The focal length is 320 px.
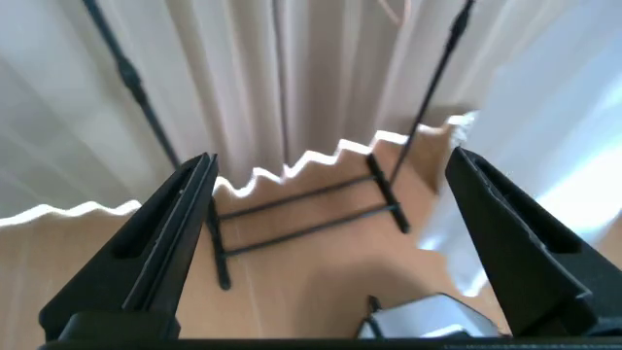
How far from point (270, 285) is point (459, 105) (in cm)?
113.8

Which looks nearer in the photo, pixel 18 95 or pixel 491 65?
pixel 18 95

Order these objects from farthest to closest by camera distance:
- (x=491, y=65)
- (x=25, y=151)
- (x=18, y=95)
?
1. (x=491, y=65)
2. (x=25, y=151)
3. (x=18, y=95)

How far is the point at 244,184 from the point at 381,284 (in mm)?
705

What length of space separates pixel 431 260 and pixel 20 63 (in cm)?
141.0

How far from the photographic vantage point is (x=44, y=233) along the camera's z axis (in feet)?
4.300

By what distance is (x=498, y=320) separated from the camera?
114.4cm

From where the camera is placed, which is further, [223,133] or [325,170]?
[325,170]

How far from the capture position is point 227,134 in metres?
1.105

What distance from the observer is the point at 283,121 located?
1.149 m

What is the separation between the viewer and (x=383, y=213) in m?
1.365

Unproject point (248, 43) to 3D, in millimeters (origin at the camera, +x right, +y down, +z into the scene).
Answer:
(-166, -369, 888)

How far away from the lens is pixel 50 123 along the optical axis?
90.5cm

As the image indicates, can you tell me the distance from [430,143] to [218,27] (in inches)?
45.39

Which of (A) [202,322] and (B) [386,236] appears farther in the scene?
(B) [386,236]

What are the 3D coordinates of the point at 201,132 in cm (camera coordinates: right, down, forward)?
(-37.1, -14.7, 111.0)

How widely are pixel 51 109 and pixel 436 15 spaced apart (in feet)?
3.849

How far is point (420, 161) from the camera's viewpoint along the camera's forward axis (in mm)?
1515

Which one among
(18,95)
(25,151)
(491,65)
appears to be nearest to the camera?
(18,95)

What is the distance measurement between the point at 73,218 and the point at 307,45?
1.225m

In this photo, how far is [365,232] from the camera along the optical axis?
1317 millimetres

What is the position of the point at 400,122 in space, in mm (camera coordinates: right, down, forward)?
(433, -239, 1469)

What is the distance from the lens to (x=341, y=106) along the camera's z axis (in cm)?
121.8
